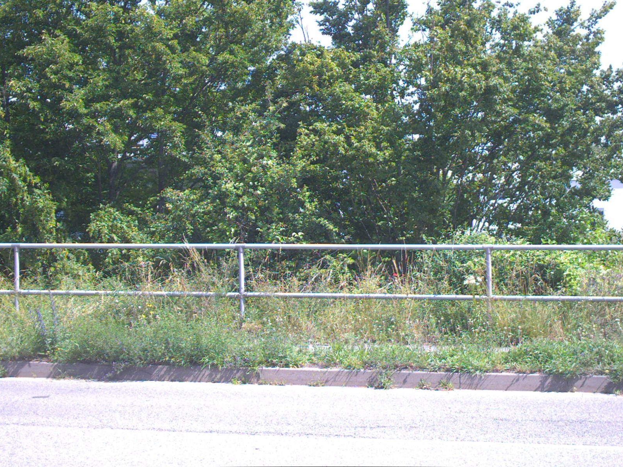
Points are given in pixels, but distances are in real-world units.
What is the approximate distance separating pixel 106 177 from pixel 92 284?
187 inches

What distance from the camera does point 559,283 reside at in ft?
55.1

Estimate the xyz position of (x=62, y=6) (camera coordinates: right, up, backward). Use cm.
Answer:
(-358, 325, -1926)

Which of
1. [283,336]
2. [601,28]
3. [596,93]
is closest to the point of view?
[283,336]

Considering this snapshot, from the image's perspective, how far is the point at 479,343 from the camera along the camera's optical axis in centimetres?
1302

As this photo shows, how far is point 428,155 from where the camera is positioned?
18.2 metres

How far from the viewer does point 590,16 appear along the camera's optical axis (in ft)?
64.3

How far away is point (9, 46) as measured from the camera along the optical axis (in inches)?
832

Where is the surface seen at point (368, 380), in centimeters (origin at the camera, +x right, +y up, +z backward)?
(55, -140, -1280)

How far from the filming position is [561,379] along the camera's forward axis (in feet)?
40.7

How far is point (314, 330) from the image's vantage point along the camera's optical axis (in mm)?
15923

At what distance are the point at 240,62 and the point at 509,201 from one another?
14.6 feet

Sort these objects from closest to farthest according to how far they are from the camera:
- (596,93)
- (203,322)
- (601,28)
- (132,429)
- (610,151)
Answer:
1. (132,429)
2. (203,322)
3. (610,151)
4. (601,28)
5. (596,93)

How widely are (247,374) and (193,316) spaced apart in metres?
0.82

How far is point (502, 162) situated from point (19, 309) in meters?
7.28

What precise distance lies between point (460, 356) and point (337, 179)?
22.0 feet

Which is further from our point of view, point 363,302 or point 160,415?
point 363,302

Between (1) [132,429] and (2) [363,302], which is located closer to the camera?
(1) [132,429]

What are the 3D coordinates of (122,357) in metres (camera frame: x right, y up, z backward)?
(-1.88, -1.23, -13.33)

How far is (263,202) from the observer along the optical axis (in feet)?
58.2

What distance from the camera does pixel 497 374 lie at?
41.4 feet

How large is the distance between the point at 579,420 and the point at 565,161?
881 centimetres

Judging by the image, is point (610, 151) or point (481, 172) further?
point (481, 172)
